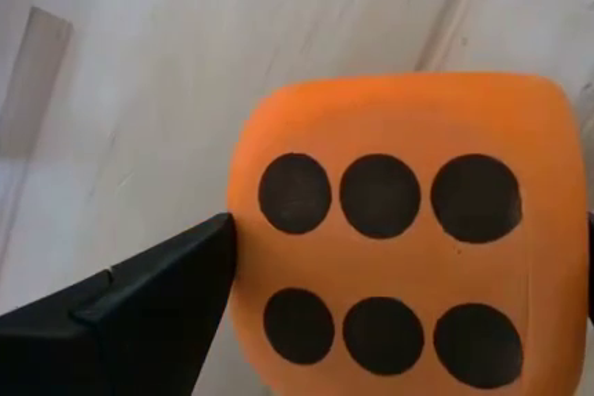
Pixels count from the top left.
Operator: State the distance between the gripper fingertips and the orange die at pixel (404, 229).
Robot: 0.7 in.
